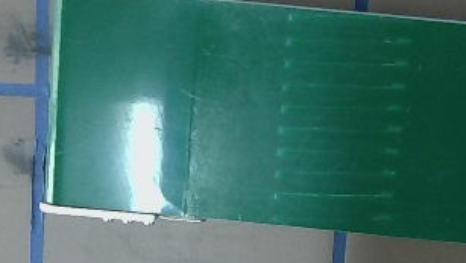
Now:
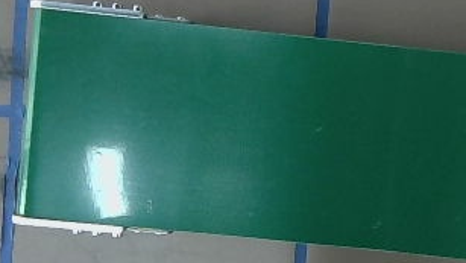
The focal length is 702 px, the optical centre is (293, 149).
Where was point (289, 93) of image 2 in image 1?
[328, 73]
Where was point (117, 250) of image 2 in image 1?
[150, 234]
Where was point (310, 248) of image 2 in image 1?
[348, 234]
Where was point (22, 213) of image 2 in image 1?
[50, 201]
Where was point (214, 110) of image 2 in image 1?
[248, 92]
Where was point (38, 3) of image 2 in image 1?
out of view
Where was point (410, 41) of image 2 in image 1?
[459, 10]
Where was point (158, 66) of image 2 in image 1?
[187, 45]
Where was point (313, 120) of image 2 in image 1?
[354, 102]
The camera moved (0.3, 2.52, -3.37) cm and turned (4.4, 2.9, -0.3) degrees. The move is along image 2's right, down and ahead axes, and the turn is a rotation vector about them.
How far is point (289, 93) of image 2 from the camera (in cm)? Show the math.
In image 1: (328, 73)
Lens distortion: small
Corrected for the turn = (328, 73) rotated by (-4.4, -2.9, 0.3) degrees = (293, 127)
Parallax in y = 127 - 93 = 34 px
Pixels from centre = 127 - 149 = -22 px
Depth = (focal length × move down - pixels from centre × move ahead) / parallax = (702 × 2.52 - (-22) × (-3.37)) / 34 = (1769.04 - 74.14) / 34 = 1694.9 / 34 = 49.9 cm
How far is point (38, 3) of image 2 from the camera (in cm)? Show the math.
In image 1: out of view, so can't triangulate
Depth by eye ≈ 50.0 cm
